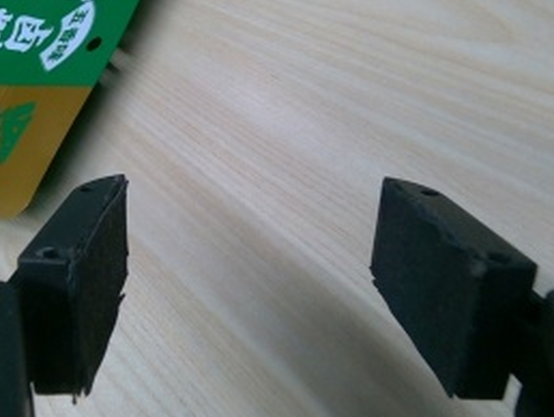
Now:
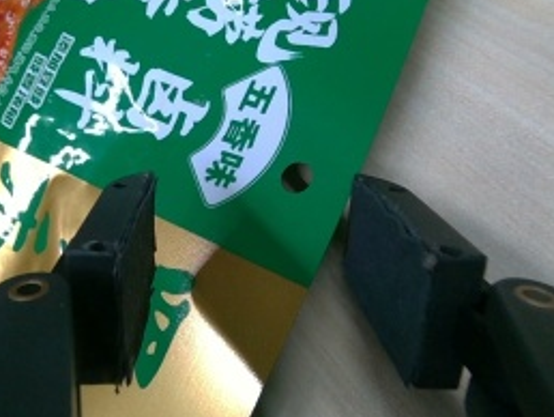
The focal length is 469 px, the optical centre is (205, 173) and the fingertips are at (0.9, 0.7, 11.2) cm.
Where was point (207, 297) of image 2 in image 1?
[42, 111]
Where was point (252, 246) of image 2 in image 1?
[67, 79]
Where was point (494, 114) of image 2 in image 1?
[204, 8]
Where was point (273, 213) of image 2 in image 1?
[80, 62]
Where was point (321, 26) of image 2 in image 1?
out of view
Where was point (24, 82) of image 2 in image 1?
out of view
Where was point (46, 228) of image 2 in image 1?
out of view
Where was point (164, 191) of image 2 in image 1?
[23, 73]
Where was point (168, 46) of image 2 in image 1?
[30, 3]
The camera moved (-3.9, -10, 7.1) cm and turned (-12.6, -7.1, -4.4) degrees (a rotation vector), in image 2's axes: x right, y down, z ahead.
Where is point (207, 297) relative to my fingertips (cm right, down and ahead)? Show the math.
Same point in image 1: (42, 111)
Lens distortion: small
Without the rotation = (42, 111) rotated by (12.6, 7.1, 4.4) degrees = (107, -5)
Disparity in y = -5 - 297 = -302 px
Pixels from centre = -5 - 173 = -178 px
Depth = (focal length * move down - pixels from centre * move ahead) / disparity = (469 * (-10) - (-178) * 7.1) / (-302) = (-4690 - (-1263.8)) / (-302) = -3426.2 / (-302) = 11.3 cm
Right of the camera = (x - centre x) * depth / focal length = (207 - 205) * 11.3 / 469 = 0.0 cm
Down from the camera = (y - centre y) * depth / focal length = (297 - 173) * 11.3 / 469 = 3.0 cm
From the fingertips = (right, down, depth) - fingertips = (0.0, 3.0, 11.3) - (0.9, 0.7, 11.2) = (-0.9, 2.3, 0.1) cm
Between the fingers? no
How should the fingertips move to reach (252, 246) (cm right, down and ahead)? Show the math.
Same point in image 1: (67, 79)
Lens distortion: small
Without the rotation = (67, 79) rotated by (12.6, 7.1, 4.4) degrees = (133, -40)
Disparity in y = -40 - 246 = -286 px
Pixels from centre = -40 - 173 = -213 px
Depth = (focal length * move down - pixels from centre * move ahead) / disparity = (469 * (-10) - (-213) * 7.1) / (-286) = (-4690 - (-1512.3)) / (-286) = -3177.7 / (-286) = 11.1 cm
Right of the camera = (x - centre x) * depth / focal length = (252 - 205) * 11.1 / 469 = 1.1 cm
Down from the camera = (y - centre y) * depth / focal length = (246 - 173) * 11.1 / 469 = 1.7 cm
From the fingertips = (right, down, depth) - fingertips = (1.1, 1.7, 11.1) - (0.9, 0.7, 11.2) = (0.2, 1.0, -0.1) cm
Between the fingers? yes
